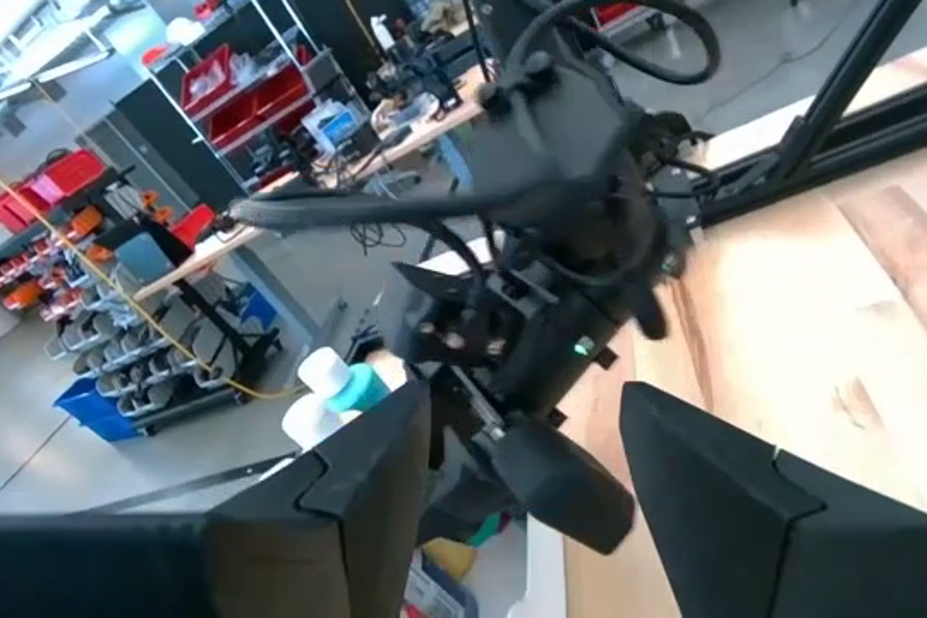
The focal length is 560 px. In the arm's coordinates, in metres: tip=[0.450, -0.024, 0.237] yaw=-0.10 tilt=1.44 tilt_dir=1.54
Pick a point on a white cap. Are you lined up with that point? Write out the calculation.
White cap: pixel (323, 369)
Going straight down, the gripper lands: below the picture
Error right in the picture ~ -0.161 m
Error up in the picture ~ 0.211 m
Picture right, in the arm's axes = (cos(yaw), sin(yaw)) = (cos(-0.10), sin(-0.10)) = (0.995, -0.100)
Picture up, in the arm's axes = (-sin(yaw), cos(yaw)) = (0.100, 0.995)
Move = error right * picture right + error up * picture up = -0.161 * (0.995, -0.100) + 0.211 * (0.100, 0.995) = (-0.139, 0.226) m
New position = tip + move = (0.450, -0.024) + (-0.139, 0.226) = (0.311, 0.202) m
Length of the move = sqrt((-0.139)**2 + 0.226**2) = 0.265 m
Lined up (within 0.02 m)? 0.265 >= 0.02, so no
